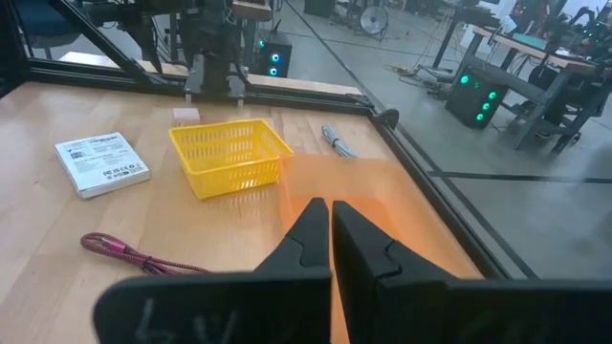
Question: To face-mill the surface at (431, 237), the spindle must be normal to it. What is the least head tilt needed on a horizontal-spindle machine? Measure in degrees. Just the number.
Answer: 13

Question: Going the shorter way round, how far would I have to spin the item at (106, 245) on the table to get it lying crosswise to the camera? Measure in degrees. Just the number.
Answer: 12

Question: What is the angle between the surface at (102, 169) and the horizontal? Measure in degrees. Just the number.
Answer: 1

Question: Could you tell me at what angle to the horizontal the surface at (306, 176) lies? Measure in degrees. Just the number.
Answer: 79

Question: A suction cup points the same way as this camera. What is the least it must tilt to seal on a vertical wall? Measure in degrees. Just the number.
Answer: 35

